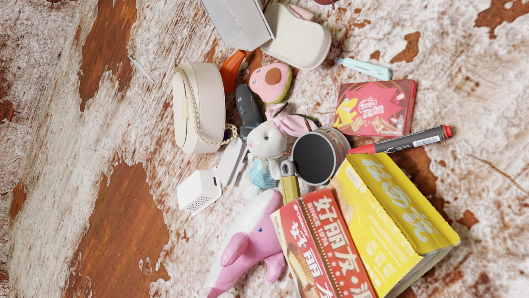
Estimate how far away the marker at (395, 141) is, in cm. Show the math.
Edges: (349, 154), (450, 128)
True size across the view: about 15.3 cm
Apparent size = sqrt((450 - 349)^2 + (154 - 128)^2) = 104 px
Focal length: about 380 px
Depth = focal length * true size / apparent size = 380 * 15.3 / 104 = 55.9 cm
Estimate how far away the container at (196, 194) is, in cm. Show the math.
Edges: (178, 206), (218, 177)
True size across the view: about 12.0 cm
Apparent size = sqrt((218 - 178)^2 + (206 - 177)^2) = 49 px
Depth = focal length * true size / apparent size = 380 * 12.0 / 49 = 93.1 cm
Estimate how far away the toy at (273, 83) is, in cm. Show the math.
Edges: (249, 82), (291, 82)
True size across the view: about 8.9 cm
Apparent size = 291 - 249 = 42 px
Depth = focal length * true size / apparent size = 380 * 8.9 / 42 = 80.5 cm
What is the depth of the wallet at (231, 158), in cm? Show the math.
Edges: (243, 141), (222, 184)
True size across the view: about 11.1 cm
Apparent size = sqrt((243 - 222)^2 + (184 - 141)^2) = 48 px
Depth = focal length * true size / apparent size = 380 * 11.1 / 48 = 87.9 cm
